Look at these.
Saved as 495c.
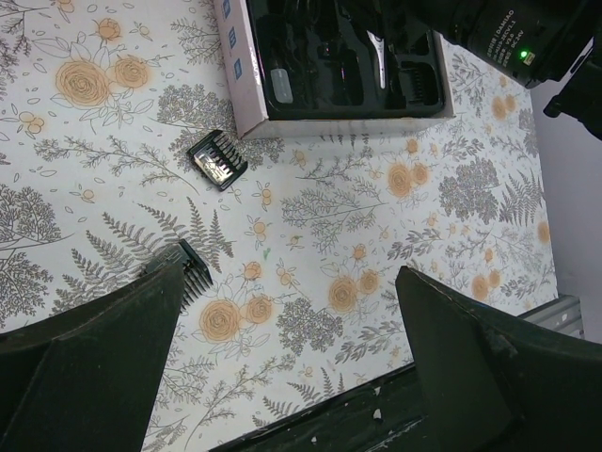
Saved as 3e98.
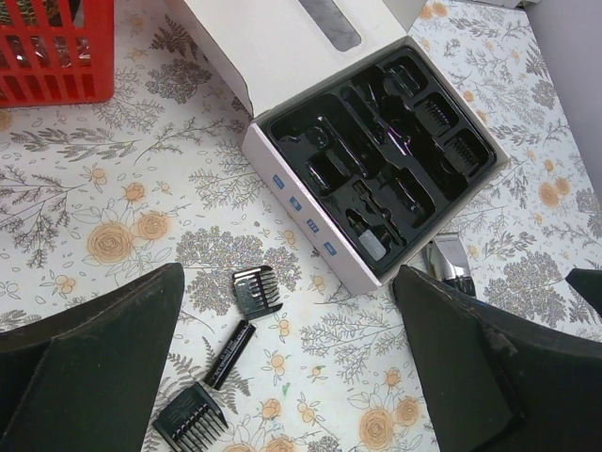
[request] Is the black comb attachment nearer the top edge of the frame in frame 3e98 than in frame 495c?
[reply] No.
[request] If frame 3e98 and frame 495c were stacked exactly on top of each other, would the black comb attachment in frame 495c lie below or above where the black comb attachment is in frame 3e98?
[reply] Above.
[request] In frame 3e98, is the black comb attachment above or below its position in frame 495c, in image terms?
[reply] Below.
